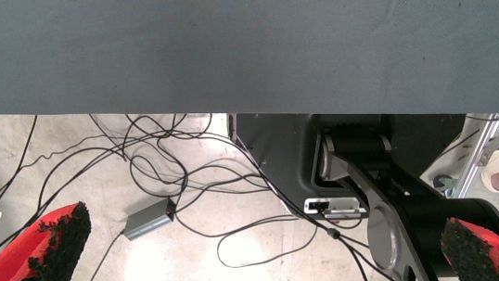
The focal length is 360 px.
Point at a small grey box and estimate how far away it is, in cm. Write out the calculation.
Position in the image: (149, 220)
Endpoints: (121, 232), (175, 205)
Size in pixels = sqrt((175 - 121)**2 + (232 - 205)**2) = 60 px
Physical size ~ 23.4 cm
Distance from the camera = focal length * physical size / size in pixels = 360 * 23.4 / 60 = 140.4 cm
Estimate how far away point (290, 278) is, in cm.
177.8
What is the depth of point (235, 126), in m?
0.958
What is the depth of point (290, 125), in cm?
94.1
